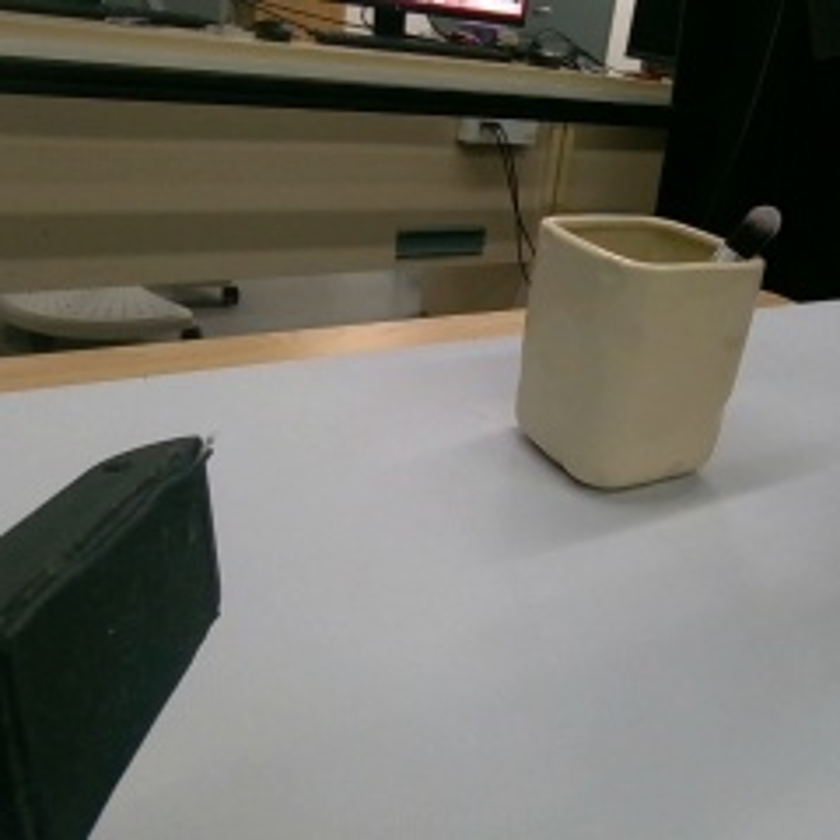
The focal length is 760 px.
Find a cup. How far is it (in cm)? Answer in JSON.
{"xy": [638, 306], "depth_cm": 30.0}
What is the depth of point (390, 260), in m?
1.600
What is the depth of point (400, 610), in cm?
26.3
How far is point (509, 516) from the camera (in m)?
0.323
